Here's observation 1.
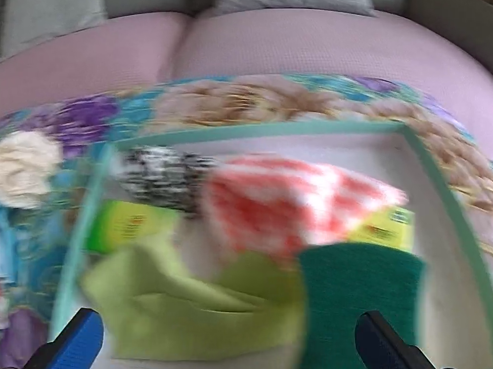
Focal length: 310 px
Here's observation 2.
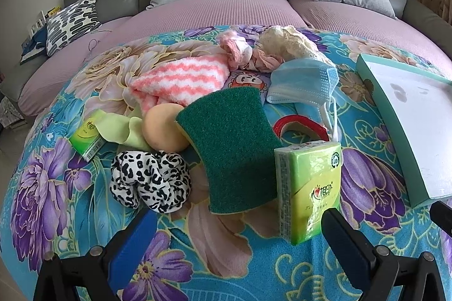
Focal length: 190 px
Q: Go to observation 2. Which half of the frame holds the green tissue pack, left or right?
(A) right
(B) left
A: (A) right
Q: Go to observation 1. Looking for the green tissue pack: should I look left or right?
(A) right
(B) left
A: (B) left
